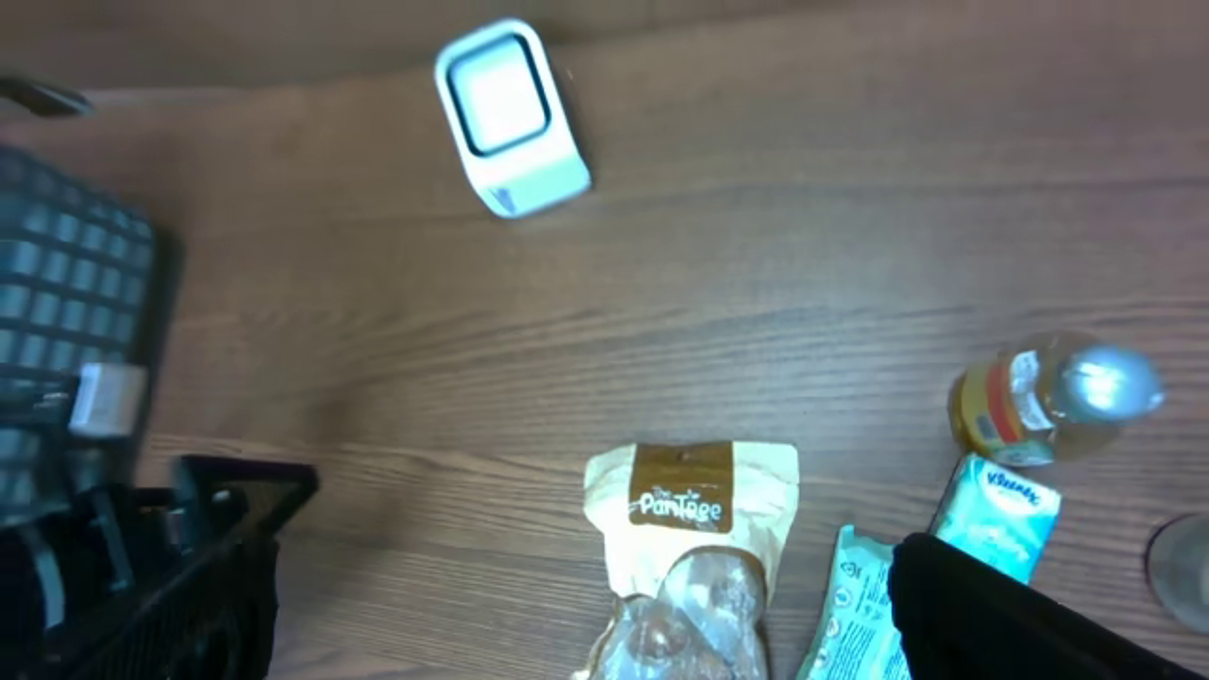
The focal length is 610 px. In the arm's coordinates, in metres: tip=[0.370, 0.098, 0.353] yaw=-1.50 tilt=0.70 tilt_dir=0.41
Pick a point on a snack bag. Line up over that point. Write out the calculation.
Snack bag: pixel (690, 548)
Spot straight below the gripper: (734, 500)
Offset right in the image ≈ -0.029 m
Offset up in the image ≈ -0.031 m
Image right, in the arm's axes = (cos(yaw), sin(yaw)) = (cos(-1.50), sin(-1.50)) = (0.071, -0.997)
Image up, in the arm's axes = (-sin(yaw), cos(yaw)) = (0.997, 0.071)
Move = offset right · image right + offset up · image up = -0.029 · (0.071, -0.997) + (-0.031) · (0.997, 0.071) = (-0.033, 0.027) m
New position = tip + move = (0.370, 0.098) + (-0.033, 0.027) = (0.337, 0.125) m
Length of the move = √((-0.033)² + 0.027²) = 0.043 m
Lined up before moving (within 0.02 m)? 0.043 ≥ 0.02, so no
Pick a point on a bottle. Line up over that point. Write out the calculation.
Bottle: pixel (1039, 401)
Spot straight below the gripper: (734, 500)
Offset right in the image ≈ 0.146 m
Offset up in the image ≈ 0.048 m
Image right, in the arm's axes = (cos(yaw), sin(yaw)) = (cos(-1.50), sin(-1.50)) = (0.071, -0.997)
Image up, in the arm's axes = (-sin(yaw), cos(yaw)) = (0.997, 0.071)
Move = offset right · image right + offset up · image up = 0.146 · (0.071, -0.997) + 0.048 · (0.997, 0.071) = (0.058, -0.142) m
New position = tip + move = (0.370, 0.098) + (0.058, -0.142) = (0.428, -0.044) m
Length of the move = √(0.058² + (-0.142)²) = 0.153 m
Lined up before moving (within 0.02 m)? 0.153 ≥ 0.02, so no
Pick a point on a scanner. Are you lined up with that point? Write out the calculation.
Scanner: pixel (505, 116)
Spot straight below the gripper: (734, 500)
Offset right in the image ≈ -0.156 m
Offset up in the image ≈ 0.283 m
Image right, in the arm's axes = (cos(yaw), sin(yaw)) = (cos(-1.50), sin(-1.50)) = (0.071, -0.997)
Image up, in the arm's axes = (-sin(yaw), cos(yaw)) = (0.997, 0.071)
Move = offset right · image right + offset up · image up = -0.156 · (0.071, -0.997) + 0.283 · (0.997, 0.071) = (0.271, 0.176) m
New position = tip + move = (0.370, 0.098) + (0.271, 0.176) = (0.641, 0.274) m
Length of the move = √(0.271² + 0.176²) = 0.323 m
Lined up (within 0.02 m)? 0.323 ≥ 0.02, so no
